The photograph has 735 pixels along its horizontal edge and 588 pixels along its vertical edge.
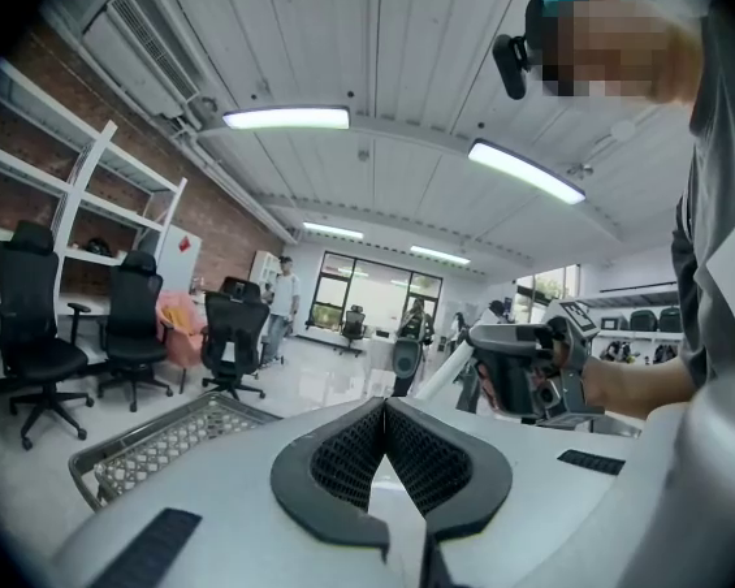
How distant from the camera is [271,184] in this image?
3153 millimetres

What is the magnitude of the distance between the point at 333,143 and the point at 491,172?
6.132 feet

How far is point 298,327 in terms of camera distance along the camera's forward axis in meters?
5.088

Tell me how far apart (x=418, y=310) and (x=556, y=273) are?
5997mm

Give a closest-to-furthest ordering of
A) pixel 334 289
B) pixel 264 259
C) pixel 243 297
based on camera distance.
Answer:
1. pixel 243 297
2. pixel 264 259
3. pixel 334 289

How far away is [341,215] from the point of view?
11.715ft

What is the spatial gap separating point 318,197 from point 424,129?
2368 millimetres

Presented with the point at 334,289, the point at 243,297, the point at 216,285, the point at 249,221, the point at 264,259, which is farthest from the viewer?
the point at 334,289

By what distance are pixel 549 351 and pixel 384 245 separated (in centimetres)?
521.6

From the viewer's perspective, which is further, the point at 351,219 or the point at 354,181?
the point at 351,219

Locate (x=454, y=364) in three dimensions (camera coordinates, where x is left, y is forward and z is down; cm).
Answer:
(-10.4, 21.5, 8.5)

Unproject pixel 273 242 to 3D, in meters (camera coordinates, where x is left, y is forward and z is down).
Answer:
(2.503, 4.969, -1.381)

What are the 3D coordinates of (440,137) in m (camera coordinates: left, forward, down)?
(-0.663, 1.521, -1.495)

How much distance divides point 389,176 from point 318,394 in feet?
9.859

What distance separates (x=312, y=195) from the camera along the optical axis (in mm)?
3378

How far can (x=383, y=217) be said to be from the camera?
3543 millimetres

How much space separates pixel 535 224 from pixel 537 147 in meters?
1.527

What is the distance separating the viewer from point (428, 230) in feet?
11.555

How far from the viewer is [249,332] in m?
1.519

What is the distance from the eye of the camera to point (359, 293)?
16.969 ft

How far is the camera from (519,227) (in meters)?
2.598

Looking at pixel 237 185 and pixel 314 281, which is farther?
pixel 314 281

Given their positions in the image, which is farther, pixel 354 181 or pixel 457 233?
pixel 457 233
